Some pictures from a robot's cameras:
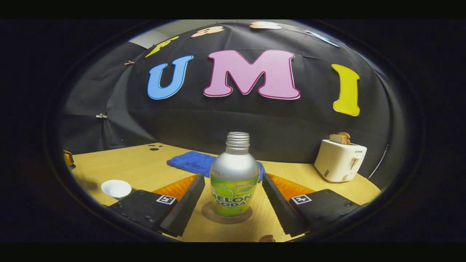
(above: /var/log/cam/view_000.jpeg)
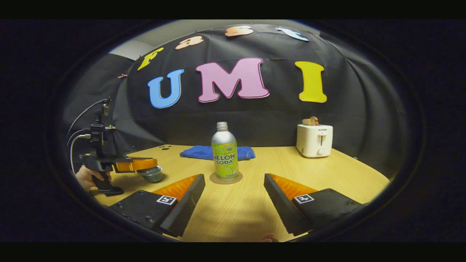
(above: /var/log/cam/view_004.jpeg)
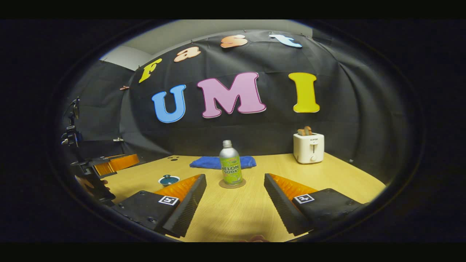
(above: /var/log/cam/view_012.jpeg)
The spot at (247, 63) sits 54.1 cm from the camera.
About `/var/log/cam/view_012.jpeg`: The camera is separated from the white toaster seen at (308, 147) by 42.6 cm.
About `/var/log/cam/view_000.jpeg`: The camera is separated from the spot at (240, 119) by 43.3 cm.
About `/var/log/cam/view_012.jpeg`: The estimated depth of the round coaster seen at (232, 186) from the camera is 36.8 cm.
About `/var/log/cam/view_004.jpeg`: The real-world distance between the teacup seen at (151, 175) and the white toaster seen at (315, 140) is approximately 57.0 cm.
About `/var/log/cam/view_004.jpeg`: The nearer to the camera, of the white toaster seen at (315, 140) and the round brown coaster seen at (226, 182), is the round brown coaster.
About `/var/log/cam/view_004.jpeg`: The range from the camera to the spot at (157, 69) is 52.8 cm.
